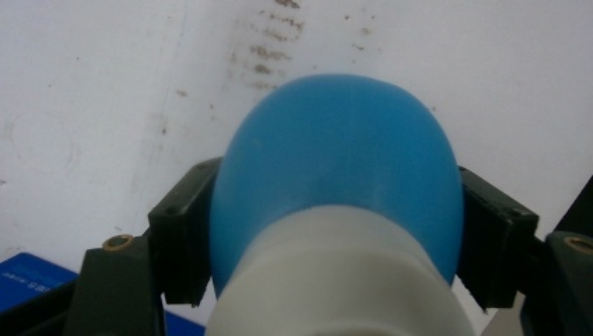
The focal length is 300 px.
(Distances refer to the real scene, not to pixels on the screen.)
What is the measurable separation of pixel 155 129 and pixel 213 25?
0.279 feet

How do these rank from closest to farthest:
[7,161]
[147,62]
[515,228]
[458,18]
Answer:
[515,228]
[458,18]
[147,62]
[7,161]

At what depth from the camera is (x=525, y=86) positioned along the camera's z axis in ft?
0.646

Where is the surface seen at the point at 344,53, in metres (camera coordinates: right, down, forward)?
(0.032, -0.076, 0.201)

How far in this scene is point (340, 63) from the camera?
0.202 metres

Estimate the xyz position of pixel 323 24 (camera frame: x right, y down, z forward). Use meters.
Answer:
(0.018, -0.094, 0.197)

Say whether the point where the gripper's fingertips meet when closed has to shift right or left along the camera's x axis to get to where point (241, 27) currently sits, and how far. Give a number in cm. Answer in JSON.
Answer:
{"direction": "left", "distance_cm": 4.7}

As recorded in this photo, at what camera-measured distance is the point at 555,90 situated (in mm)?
196

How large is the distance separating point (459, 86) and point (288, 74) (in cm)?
11.4

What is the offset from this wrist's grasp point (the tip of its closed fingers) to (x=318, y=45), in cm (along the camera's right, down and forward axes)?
(0.5, -8.9, 8.7)

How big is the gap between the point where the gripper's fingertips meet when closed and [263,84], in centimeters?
12.1

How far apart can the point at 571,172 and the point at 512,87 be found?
0.075 m

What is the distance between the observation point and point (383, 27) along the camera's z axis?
0.639ft

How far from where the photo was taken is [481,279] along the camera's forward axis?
0.078 m

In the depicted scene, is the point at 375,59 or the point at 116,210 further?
the point at 116,210

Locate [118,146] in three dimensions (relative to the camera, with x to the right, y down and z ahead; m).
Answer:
(-0.136, -0.017, 0.230)

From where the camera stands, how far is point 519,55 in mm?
192

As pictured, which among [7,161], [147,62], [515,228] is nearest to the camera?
[515,228]

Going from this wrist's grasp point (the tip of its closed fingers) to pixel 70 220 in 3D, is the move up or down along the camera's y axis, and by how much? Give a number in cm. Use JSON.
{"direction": "down", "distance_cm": 3.6}

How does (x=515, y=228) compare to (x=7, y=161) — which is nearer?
(x=515, y=228)

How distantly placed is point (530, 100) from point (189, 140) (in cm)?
23.6

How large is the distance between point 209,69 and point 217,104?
0.024m

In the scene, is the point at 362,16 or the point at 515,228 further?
the point at 362,16

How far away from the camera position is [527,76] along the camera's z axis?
0.640 feet

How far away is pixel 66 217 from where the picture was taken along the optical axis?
250 mm

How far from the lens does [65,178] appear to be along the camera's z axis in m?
0.241

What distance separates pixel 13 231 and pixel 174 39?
21.9 centimetres
